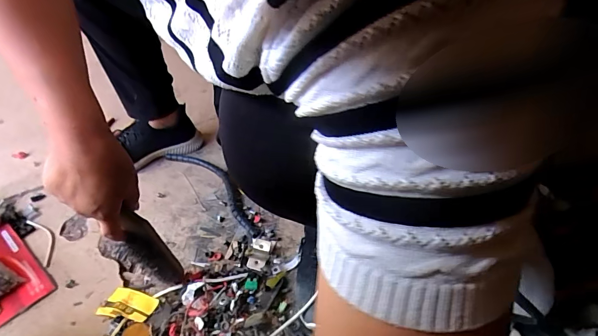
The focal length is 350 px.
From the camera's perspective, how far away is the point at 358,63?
0.419ft

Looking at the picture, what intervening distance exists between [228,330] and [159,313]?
0.358 feet

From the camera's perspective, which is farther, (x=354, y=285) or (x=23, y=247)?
(x=23, y=247)

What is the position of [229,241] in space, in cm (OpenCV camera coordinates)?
(-12.4, 13.0, 62.7)

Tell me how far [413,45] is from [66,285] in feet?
2.127

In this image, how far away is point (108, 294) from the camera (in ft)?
1.825

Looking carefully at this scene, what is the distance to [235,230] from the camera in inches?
25.26

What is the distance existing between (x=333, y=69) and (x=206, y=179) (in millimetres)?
658

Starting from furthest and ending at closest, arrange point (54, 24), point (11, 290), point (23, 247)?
1. point (23, 247)
2. point (11, 290)
3. point (54, 24)

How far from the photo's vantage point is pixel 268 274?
55.7 cm

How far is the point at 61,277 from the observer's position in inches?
22.67

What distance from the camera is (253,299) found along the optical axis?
51.2cm

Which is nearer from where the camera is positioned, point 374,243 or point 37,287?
point 374,243

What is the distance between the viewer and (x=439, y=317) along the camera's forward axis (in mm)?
129

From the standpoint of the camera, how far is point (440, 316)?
0.424 feet

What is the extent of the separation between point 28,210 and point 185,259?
0.362 meters

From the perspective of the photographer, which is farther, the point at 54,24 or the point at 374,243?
the point at 54,24

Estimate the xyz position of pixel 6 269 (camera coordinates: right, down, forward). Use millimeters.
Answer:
(-463, 160, 558)

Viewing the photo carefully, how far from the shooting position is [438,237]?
0.126 metres

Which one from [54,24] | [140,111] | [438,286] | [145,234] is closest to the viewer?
[438,286]

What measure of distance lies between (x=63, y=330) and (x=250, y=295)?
272mm

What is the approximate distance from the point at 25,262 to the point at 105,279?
140 mm

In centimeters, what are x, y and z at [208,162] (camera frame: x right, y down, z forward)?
(-20.1, -1.2, 78.2)
